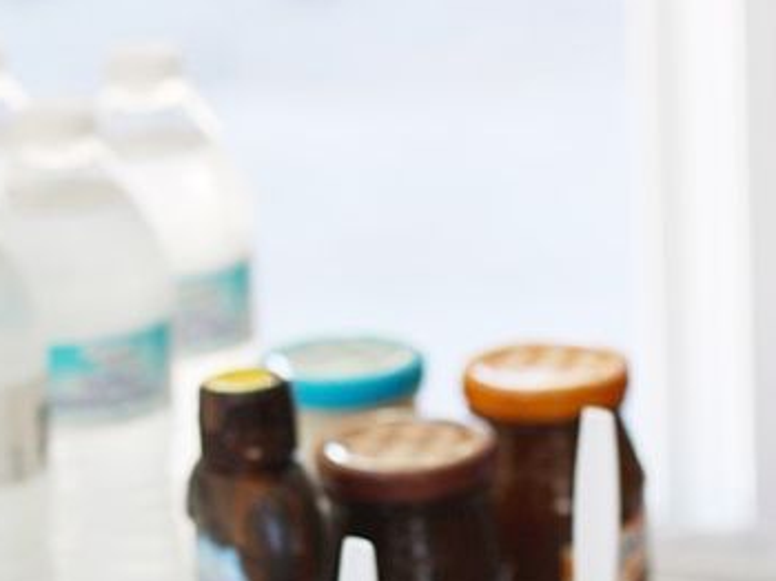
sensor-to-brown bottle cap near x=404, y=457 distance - 1.3 metres
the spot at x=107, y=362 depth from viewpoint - 1.4 metres
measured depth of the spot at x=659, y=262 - 1.7 metres
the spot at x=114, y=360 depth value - 1.4 metres
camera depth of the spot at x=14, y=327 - 1.4 metres
